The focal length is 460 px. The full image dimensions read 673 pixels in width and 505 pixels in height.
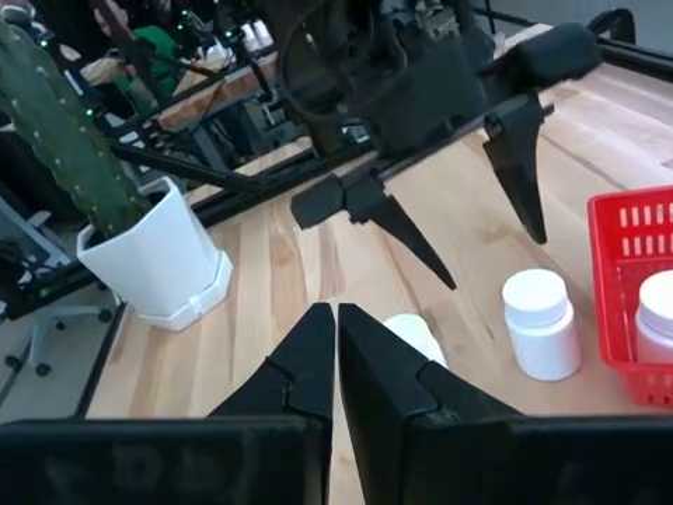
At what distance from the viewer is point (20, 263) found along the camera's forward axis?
74.9cm

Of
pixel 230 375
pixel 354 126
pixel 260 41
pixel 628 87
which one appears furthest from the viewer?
pixel 260 41

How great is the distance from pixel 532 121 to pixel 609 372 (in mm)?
172

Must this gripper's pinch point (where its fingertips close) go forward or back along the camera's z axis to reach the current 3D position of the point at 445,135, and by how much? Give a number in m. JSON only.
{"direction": "forward", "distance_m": 0.154}

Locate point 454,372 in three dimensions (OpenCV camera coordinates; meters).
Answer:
(0.088, 0.090, 0.351)

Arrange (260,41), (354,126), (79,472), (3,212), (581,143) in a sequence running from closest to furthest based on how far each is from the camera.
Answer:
(79,472)
(581,143)
(354,126)
(260,41)
(3,212)

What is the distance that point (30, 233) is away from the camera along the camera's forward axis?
210.3 cm

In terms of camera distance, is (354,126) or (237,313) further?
(354,126)

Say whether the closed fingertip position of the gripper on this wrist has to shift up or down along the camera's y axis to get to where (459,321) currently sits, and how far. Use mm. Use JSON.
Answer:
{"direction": "down", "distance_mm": 39}

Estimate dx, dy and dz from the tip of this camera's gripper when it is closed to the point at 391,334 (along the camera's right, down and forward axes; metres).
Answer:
(0.009, -0.002, -0.022)

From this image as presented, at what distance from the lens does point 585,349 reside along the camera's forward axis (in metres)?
0.325

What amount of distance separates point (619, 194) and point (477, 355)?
15.4 cm

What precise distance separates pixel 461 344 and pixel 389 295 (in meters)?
0.094

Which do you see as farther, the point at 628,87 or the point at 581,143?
the point at 628,87

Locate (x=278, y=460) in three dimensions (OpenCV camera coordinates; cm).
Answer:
(-0.4, 1.6, 3.4)

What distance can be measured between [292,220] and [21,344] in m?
2.796

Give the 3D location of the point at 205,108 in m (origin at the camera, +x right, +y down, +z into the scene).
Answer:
(-0.479, -0.523, 1.625)

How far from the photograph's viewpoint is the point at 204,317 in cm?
53.8

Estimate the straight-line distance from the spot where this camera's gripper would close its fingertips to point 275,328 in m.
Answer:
0.372

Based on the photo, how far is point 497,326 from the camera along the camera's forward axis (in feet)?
1.205

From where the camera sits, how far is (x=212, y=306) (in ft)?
1.775

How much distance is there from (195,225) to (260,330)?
15.3 cm

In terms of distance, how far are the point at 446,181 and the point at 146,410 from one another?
41.7 centimetres

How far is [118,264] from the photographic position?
18.55 inches

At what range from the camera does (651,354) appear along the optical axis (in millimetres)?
265

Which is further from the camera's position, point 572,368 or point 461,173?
point 461,173

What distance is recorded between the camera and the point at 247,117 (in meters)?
1.725
